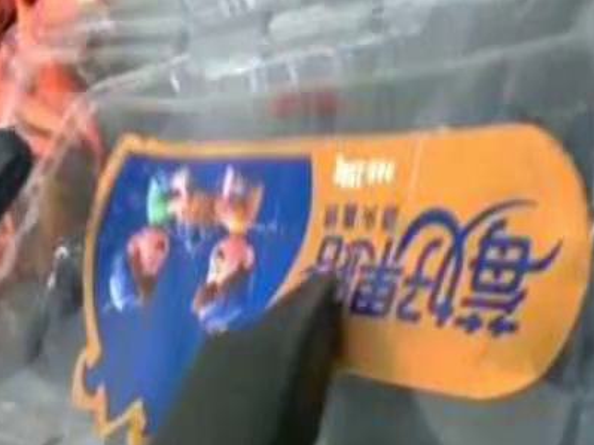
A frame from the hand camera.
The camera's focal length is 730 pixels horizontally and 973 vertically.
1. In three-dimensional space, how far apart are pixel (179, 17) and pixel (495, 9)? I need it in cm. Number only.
14.0
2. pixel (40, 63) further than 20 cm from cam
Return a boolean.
true
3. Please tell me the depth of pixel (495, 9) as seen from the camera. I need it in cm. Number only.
17.7
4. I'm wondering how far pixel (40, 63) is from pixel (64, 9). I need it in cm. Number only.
2.4
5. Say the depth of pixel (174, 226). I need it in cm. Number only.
18.6
